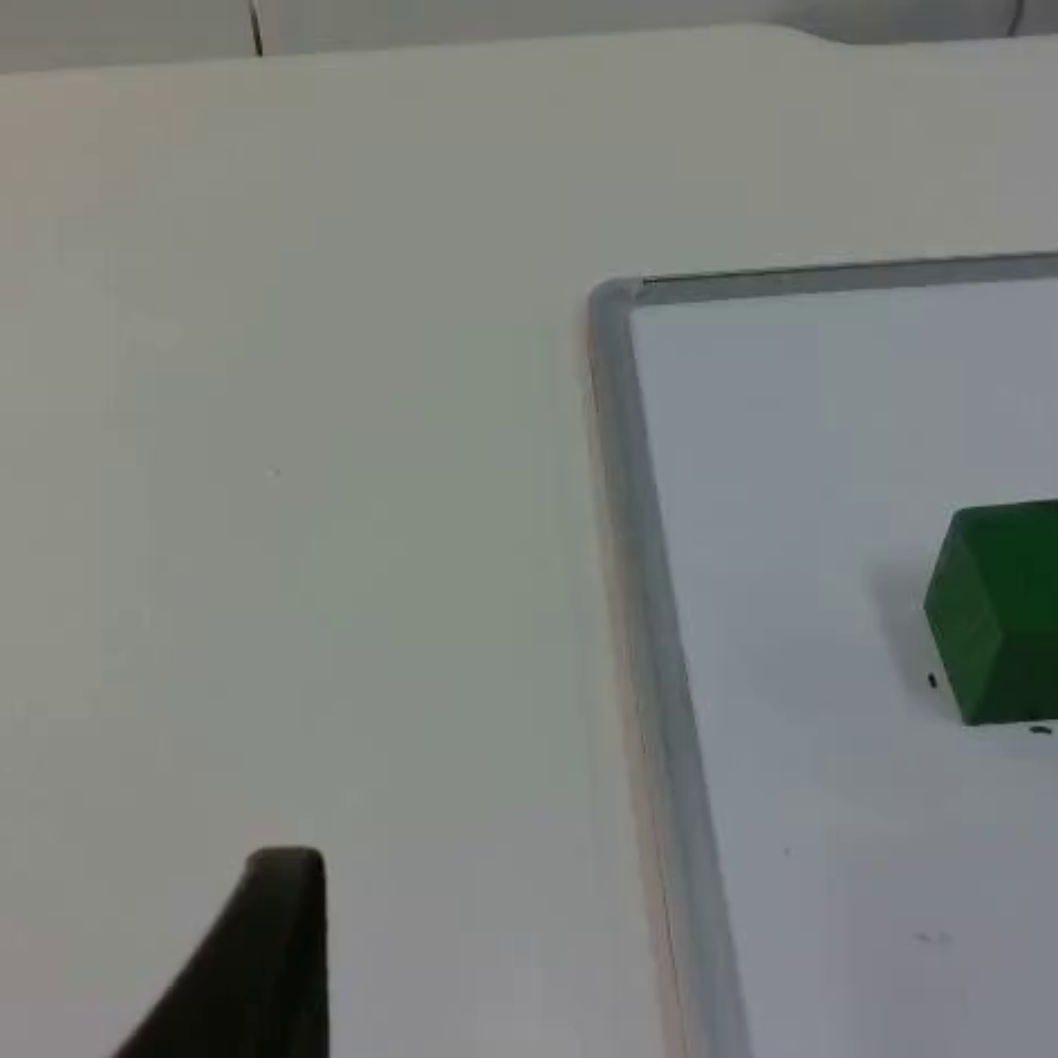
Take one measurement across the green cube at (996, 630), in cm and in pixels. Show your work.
True span ≈ 6.8 cm
Endpoints: (996, 505), (996, 722)
Span in pixels = 722 - 505 = 217 px
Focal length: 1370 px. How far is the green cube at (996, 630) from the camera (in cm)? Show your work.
Depth = focal length × true span / span in pixels = 1370 × 6.8 / 217 = 42.9 cm
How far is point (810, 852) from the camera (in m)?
0.413
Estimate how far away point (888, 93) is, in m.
0.666
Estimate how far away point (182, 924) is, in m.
0.414
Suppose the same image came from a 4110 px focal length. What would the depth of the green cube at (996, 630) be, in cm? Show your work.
Depth = focal length × true span / span in pixels = 4110 × 6.8 / 217 = 128.8 cm
